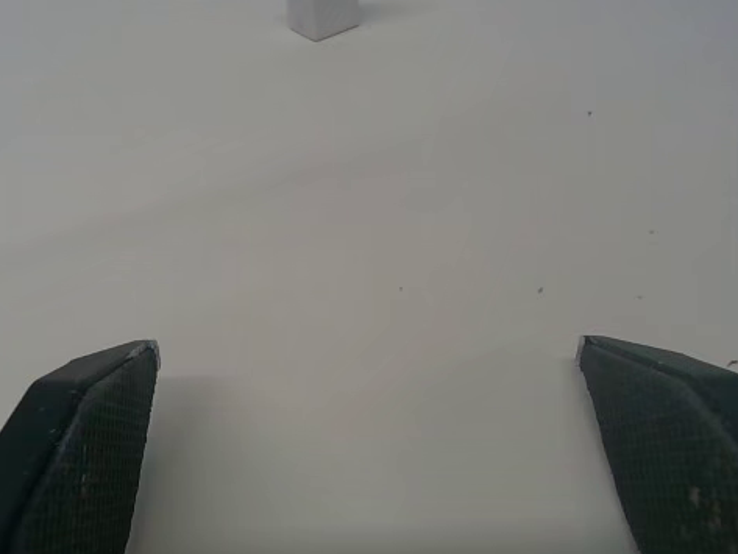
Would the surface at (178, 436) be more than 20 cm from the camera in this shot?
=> no
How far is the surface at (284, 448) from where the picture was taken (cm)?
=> 10.2 cm
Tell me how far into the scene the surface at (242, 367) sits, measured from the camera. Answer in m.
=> 0.112 m
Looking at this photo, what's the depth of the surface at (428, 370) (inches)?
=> 4.5 in
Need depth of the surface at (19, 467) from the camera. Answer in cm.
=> 5.8 cm
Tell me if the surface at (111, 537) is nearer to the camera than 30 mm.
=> no
